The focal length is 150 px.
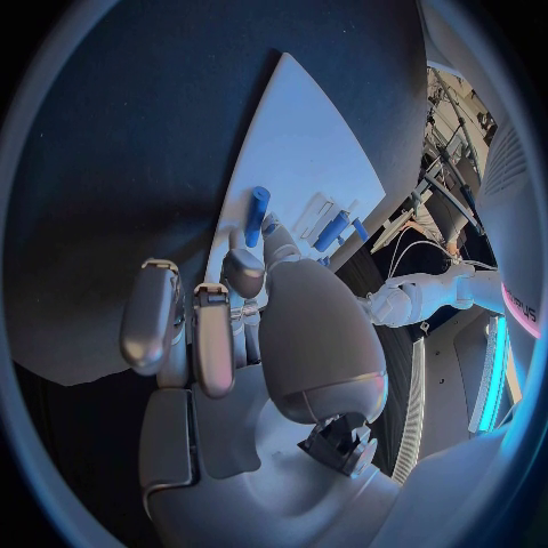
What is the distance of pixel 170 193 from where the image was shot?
85mm

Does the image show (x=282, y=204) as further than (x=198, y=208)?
Yes

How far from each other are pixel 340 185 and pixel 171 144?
0.614ft

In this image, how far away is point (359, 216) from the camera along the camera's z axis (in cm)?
29.2

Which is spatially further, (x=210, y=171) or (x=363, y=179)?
(x=363, y=179)

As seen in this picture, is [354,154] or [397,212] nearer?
[354,154]

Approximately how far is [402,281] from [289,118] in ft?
1.449

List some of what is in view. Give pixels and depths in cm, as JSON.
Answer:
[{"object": "board", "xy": [309, 150], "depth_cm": 11.2}, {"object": "peg", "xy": [256, 216], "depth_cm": 12.4}]

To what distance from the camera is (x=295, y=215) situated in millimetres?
176

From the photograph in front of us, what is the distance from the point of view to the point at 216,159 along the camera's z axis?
0.087 metres

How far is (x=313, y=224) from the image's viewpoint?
19.2 cm

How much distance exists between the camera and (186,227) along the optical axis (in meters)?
0.113

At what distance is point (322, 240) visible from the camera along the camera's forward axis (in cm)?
21.7

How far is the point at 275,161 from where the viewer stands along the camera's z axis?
10.6cm

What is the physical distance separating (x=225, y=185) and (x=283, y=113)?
0.192ft

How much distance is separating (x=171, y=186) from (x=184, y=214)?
2.3 centimetres

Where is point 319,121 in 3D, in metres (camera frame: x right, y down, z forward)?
(0.038, -0.094, 0.093)

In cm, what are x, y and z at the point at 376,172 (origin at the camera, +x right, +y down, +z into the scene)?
(17.7, -13.4, 19.8)
